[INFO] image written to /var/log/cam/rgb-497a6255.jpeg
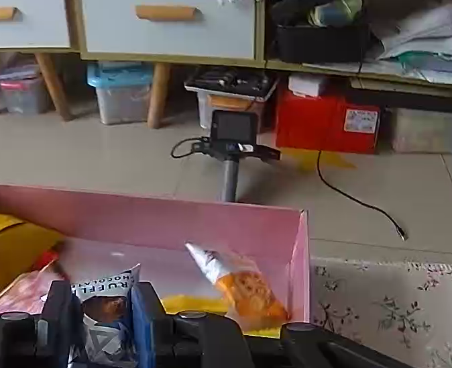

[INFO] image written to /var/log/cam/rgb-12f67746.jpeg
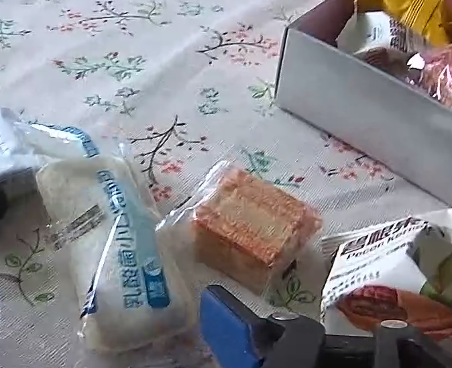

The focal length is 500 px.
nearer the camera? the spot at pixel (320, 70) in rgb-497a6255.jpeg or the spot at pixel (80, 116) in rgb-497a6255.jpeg The spot at pixel (320, 70) in rgb-497a6255.jpeg
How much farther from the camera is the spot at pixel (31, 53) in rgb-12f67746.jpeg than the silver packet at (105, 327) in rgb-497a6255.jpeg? 162 mm
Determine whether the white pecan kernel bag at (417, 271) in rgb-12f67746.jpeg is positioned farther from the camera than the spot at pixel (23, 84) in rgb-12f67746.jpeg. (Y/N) N
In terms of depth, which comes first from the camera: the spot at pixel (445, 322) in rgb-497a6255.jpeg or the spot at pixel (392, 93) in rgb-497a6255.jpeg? The spot at pixel (445, 322) in rgb-497a6255.jpeg
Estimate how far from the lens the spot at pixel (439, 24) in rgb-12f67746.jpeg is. About 276 mm
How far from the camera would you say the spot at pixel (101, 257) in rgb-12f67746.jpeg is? About 160 mm
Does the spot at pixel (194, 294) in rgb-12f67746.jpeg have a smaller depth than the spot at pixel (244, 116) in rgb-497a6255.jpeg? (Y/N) Y
